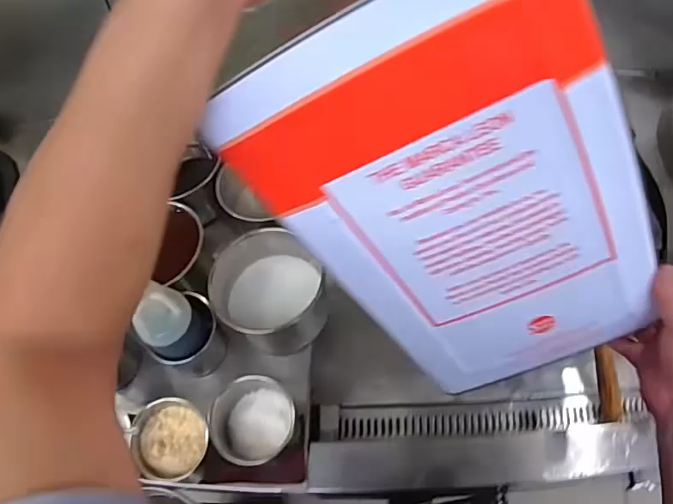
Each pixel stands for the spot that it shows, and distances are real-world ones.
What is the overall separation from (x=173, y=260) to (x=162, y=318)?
122 millimetres

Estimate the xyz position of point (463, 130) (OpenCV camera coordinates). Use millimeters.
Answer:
(68, -66, 276)

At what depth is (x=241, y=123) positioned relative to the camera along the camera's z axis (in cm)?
27.3

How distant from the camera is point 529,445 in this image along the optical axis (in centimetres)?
79.4

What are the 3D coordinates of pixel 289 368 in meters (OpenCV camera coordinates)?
(-0.086, 0.211, 0.939)

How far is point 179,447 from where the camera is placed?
696 millimetres

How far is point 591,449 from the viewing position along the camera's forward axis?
816 mm

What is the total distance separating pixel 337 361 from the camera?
954 mm

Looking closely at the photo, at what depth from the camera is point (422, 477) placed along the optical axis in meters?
0.73

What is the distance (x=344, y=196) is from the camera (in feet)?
1.03

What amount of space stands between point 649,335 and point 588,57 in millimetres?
292

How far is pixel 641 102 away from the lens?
3.678ft

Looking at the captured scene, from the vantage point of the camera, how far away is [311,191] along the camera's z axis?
1.024 feet

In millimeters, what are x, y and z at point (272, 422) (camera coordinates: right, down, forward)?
(-92, 241, 719)

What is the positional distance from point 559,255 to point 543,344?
11.0 centimetres
